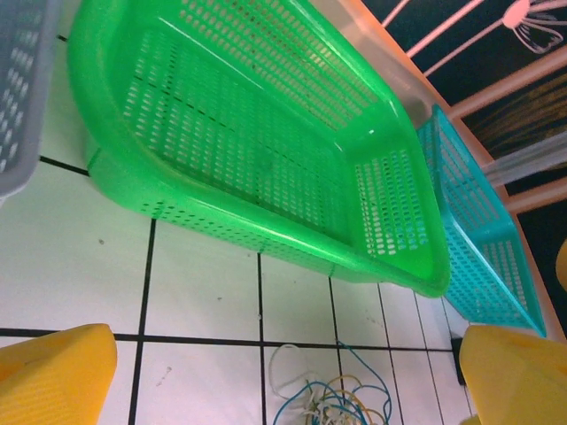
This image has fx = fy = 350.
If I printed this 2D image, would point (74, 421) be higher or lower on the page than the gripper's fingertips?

Lower

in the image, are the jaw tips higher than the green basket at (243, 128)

No

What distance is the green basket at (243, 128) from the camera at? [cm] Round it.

Approximately 35 centimetres

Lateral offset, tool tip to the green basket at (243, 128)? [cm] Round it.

4 centimetres left

